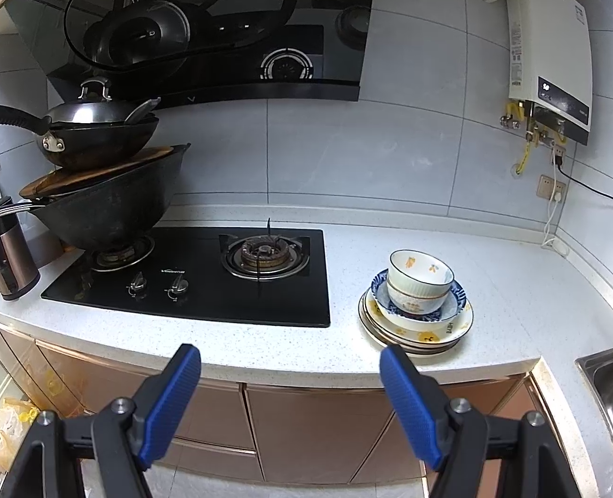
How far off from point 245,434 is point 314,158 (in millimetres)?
717

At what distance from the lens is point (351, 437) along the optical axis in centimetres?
52.1

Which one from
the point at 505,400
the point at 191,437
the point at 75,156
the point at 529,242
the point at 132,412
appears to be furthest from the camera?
the point at 529,242

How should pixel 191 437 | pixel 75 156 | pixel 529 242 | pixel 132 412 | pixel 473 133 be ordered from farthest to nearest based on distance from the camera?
pixel 529 242
pixel 473 133
pixel 191 437
pixel 75 156
pixel 132 412

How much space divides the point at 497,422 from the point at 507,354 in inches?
18.62

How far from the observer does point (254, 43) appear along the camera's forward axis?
0.54m

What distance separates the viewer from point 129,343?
1.321ft

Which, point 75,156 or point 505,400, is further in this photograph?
point 505,400

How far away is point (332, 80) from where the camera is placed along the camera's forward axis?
62.2 cm

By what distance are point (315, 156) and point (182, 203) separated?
1.429ft

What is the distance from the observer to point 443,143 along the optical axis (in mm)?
749

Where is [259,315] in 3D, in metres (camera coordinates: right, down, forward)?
(-0.080, 0.115, 0.484)

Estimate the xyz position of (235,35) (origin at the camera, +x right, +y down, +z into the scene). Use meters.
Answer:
(-0.167, -0.543, 0.565)

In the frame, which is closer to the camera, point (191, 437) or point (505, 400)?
point (505, 400)

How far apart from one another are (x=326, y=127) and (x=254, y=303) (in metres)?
0.51

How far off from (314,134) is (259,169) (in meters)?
0.19

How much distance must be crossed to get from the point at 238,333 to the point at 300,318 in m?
0.11

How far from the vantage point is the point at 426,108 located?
0.70m

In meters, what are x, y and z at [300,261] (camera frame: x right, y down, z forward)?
(-0.014, 0.027, 0.644)

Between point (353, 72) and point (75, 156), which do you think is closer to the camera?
point (75, 156)

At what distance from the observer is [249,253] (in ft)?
2.09

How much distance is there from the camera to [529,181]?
0.78m

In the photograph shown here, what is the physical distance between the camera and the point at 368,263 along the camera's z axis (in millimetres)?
674
